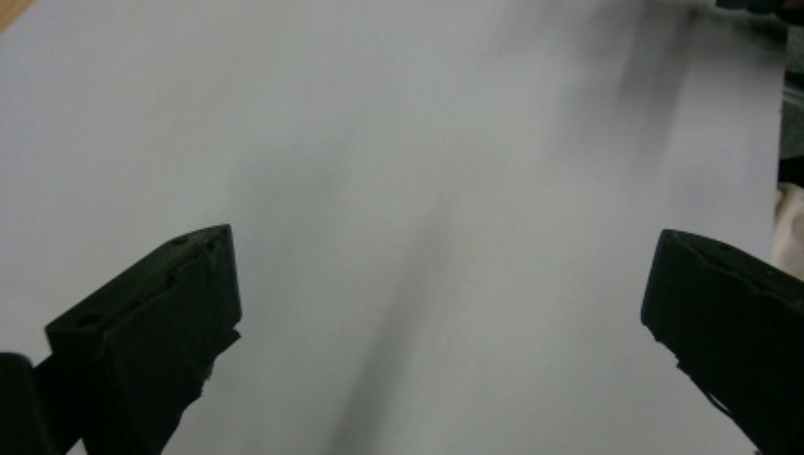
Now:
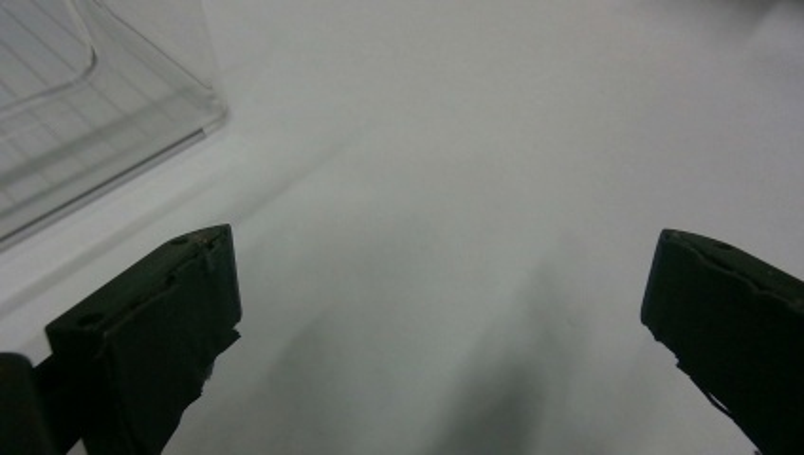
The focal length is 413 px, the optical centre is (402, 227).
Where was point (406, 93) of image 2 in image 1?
[395, 411]
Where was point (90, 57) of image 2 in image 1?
out of view
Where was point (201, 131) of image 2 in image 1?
out of view
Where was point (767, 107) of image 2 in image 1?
hidden
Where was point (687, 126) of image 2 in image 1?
[630, 323]
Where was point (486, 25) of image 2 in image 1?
[433, 265]
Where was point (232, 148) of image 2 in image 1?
out of view
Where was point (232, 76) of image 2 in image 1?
out of view
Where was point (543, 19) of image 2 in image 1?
[481, 225]
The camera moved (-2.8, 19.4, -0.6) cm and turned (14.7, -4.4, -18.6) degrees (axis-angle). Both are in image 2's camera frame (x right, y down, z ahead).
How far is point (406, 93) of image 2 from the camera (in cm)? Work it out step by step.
Same point in image 1: (395, 411)
Lens distortion: small
Without the rotation = (395, 411) rotated by (-14.7, 4.4, 18.6) degrees = (341, 546)
Parallax in y = 546 - 93 = 453 px
Pixels from centre = 546 - 227 = 319 px
Depth = (focal length * move down - pixels from centre * move ahead) / parallax = (413 * 19.4 - 319 * (-0.6)) / 453 = (8012.2 - (-191.4)) / 453 = 8203.6 / 453 = 18.1 cm
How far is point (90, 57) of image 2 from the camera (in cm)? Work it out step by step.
Same point in image 1: out of view, so can't triangulate
Depth by eye ≈ 16.5 cm
